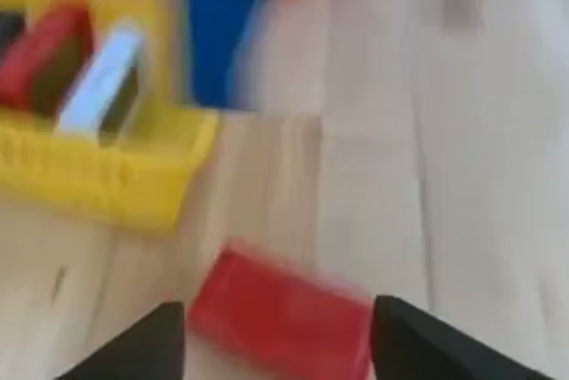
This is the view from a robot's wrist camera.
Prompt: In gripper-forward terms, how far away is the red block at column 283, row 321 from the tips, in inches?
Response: 2.8 inches.

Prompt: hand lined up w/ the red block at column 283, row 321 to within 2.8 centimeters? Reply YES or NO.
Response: NO.

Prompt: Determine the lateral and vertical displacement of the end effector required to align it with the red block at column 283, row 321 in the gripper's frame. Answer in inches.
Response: 0.3 inches right, 1.6 inches down.

